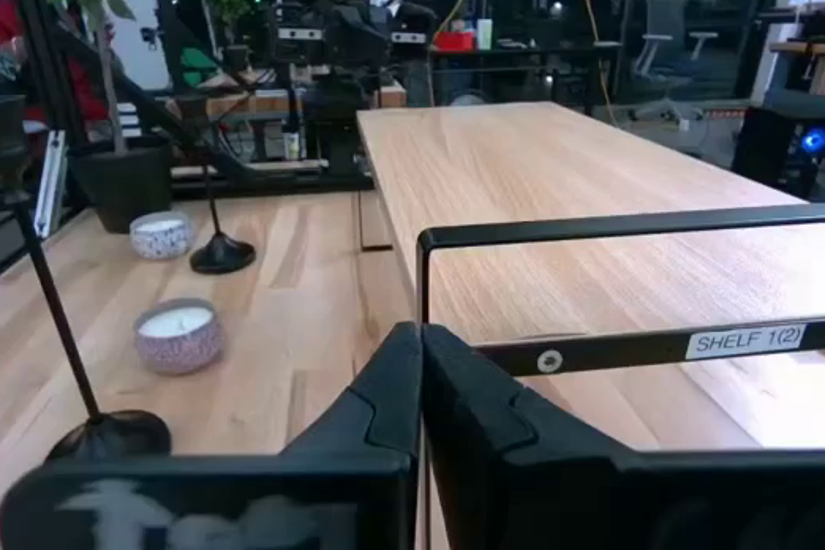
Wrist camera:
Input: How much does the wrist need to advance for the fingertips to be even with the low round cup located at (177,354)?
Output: 225 mm.
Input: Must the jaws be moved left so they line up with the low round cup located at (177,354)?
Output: Yes.
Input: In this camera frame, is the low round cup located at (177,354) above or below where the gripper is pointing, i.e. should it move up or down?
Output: Down.
